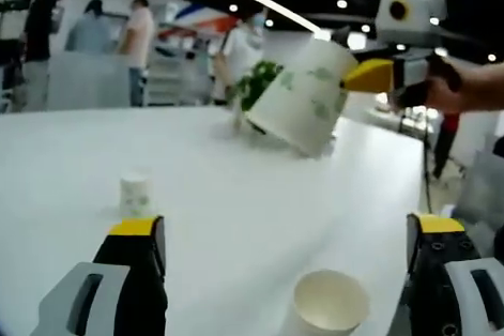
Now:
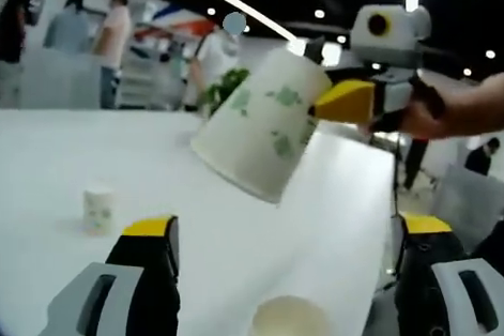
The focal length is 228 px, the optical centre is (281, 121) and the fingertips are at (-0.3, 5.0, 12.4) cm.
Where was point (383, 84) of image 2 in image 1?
[402, 61]
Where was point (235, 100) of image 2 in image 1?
[282, 78]
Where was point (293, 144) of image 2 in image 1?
[330, 111]
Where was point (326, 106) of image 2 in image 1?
[354, 80]
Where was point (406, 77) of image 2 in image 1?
[423, 55]
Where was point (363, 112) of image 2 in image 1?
[385, 85]
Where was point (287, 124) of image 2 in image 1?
[324, 94]
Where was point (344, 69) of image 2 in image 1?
[369, 51]
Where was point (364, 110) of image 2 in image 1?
[386, 84]
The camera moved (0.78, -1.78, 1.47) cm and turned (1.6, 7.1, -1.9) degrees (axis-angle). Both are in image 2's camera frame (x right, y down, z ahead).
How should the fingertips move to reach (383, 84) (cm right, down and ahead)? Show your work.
Same point in image 1: (402, 61)
Lens distortion: too large to triangulate
Estimated depth ~ 15.9 cm
Right of the camera ~ 7.8 cm
Down from the camera ~ -2.8 cm
From the fingertips = (right, down, depth) - fingertips = (7.8, -2.8, 15.9) - (-0.3, 5.0, 12.4) = (8.1, -7.8, 3.5) cm
Between the fingers? no
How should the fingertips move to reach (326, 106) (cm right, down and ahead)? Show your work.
Same point in image 1: (354, 80)
Lens distortion: too large to triangulate
Estimated depth ~ 13.4 cm
Right of the camera = (x - centre x) * depth / focal length = (326 - 281) * 13.4 / 228 = 2.6 cm
Down from the camera = (y - centre y) * depth / focal length = (106 - 121) * 13.4 / 228 = -0.9 cm
From the fingertips = (right, down, depth) - fingertips = (2.6, -0.9, 13.4) - (-0.3, 5.0, 12.4) = (2.9, -5.9, 1.0) cm
Between the fingers? no
